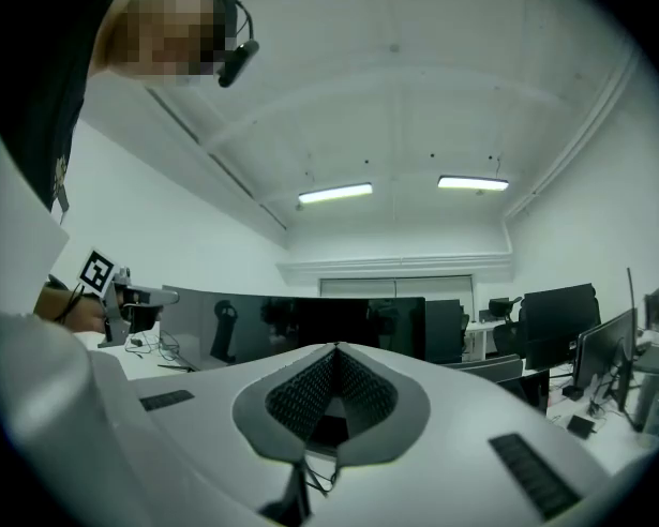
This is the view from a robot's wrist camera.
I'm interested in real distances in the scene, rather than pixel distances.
dist the spot at 473,168 to the spot at 320,195 ... 2.67 m
the spot at 425,268 to the spot at 209,224 straight line ... 3.88 m
farther of the spot at 315,246 and the spot at 256,149 ... The spot at 315,246
range to the spot at 320,195 ... 2.39 m
depth to the spot at 443,266 ... 2.81 m
the spot at 425,268 distance to camera ... 2.92 m
